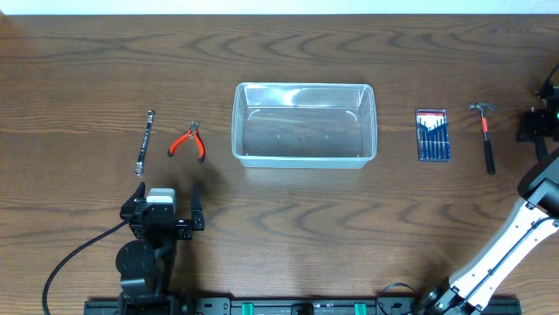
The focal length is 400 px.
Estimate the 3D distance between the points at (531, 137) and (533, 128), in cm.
2.2
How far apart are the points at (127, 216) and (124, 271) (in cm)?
15.3
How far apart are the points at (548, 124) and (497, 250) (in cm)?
37.8
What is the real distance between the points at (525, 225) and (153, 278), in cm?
59.1
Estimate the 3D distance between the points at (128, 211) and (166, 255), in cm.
10.4
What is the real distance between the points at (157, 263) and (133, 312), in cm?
8.9
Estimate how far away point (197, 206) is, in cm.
71.5
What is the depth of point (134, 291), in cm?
58.7
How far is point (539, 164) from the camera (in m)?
0.650
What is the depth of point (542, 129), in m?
0.859
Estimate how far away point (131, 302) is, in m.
0.630
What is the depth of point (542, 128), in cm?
86.0
